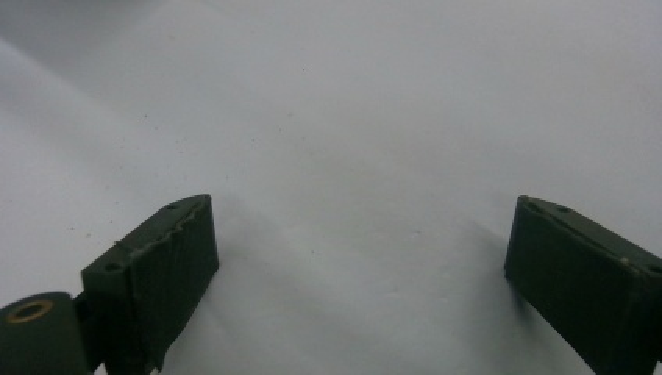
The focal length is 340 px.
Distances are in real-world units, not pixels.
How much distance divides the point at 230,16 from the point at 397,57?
3.32 inches

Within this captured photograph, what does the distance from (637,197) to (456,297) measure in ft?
0.26

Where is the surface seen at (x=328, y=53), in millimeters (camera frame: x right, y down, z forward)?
(-1, -61, 156)

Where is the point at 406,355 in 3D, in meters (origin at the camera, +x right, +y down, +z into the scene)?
(0.023, 0.051, 0.103)

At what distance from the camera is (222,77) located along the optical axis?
0.490ft

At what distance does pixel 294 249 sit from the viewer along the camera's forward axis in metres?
0.12

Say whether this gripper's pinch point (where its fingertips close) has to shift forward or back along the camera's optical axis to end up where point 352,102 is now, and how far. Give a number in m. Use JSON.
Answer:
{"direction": "forward", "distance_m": 0.031}

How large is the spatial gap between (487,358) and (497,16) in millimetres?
153

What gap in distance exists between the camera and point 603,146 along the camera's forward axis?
0.13m

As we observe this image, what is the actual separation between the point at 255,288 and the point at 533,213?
8.3 centimetres

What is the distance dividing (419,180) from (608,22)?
5.17 inches

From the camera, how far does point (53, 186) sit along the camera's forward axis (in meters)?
0.13

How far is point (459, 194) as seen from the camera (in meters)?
0.12

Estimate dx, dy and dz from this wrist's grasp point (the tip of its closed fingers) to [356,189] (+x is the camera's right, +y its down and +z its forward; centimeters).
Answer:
(0.1, -0.6, 1.4)

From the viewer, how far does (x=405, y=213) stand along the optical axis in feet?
0.40

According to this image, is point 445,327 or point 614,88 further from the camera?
point 614,88

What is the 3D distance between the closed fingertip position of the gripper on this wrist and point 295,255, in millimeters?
27

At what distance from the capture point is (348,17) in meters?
0.17

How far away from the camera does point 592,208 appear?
0.401ft

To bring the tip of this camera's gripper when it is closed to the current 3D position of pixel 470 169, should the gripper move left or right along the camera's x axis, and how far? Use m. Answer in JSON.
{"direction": "right", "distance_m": 0.045}

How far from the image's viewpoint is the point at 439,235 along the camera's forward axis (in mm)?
119

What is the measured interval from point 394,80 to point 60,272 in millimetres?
141

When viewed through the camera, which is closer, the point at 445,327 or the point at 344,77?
the point at 445,327

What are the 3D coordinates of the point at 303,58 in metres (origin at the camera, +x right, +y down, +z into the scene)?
(-0.012, -0.059, 0.154)

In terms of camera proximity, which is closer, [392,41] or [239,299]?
[239,299]
